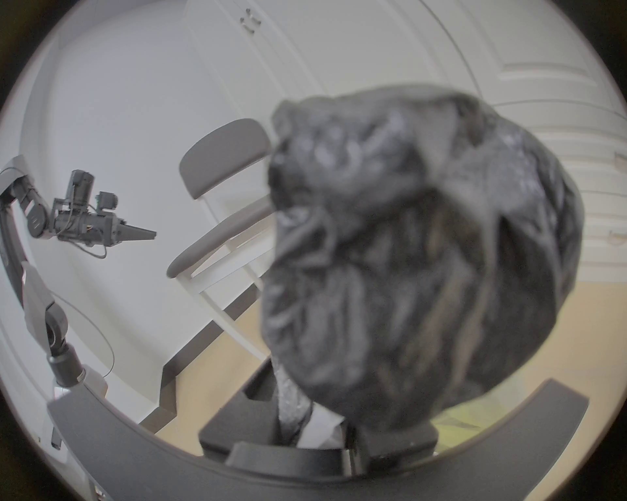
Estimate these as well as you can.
Prompt: Give me the depth of point <228, 267>. Measure in centimetres.
Response: 34.1 centimeters.

Prompt: At what distance from the camera does point <230, 198> appear (centimetres)?
Response: 84.0 centimeters.

Prompt: At what distance from the camera does point <307, 94> appear (centimetres)?
Response: 39.2 centimeters.

